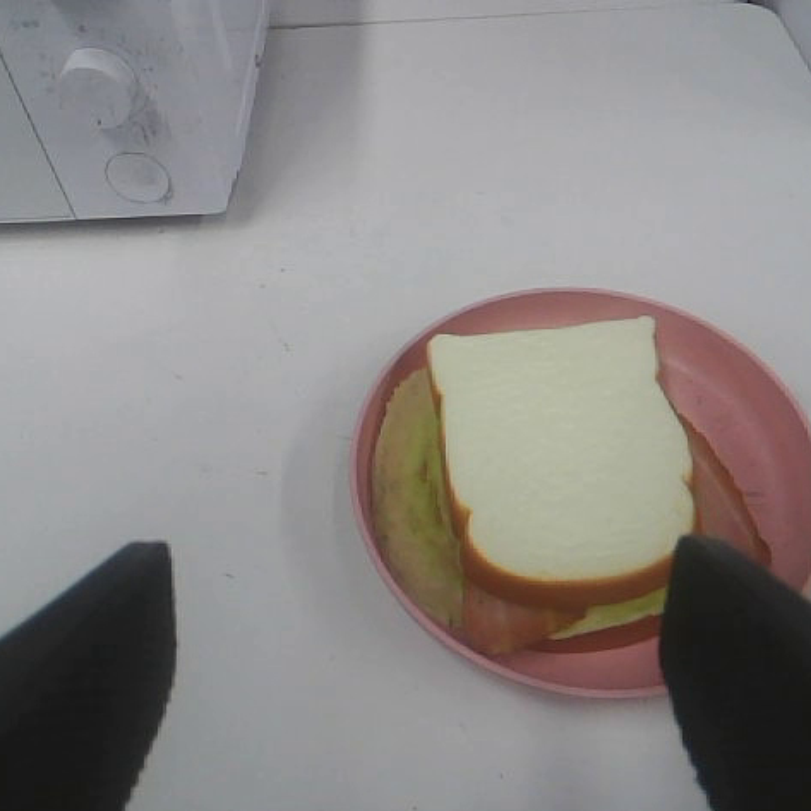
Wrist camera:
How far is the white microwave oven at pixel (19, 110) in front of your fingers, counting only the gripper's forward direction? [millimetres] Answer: 386 millimetres
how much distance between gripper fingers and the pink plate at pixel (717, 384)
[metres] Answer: 0.340 metres
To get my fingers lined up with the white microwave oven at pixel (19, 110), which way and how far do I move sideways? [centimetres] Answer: left: 20.6 centimetres
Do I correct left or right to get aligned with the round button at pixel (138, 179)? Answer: left
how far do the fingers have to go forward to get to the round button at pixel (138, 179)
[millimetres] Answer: 409 millimetres
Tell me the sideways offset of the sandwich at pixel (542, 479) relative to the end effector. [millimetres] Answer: right: 55 millimetres
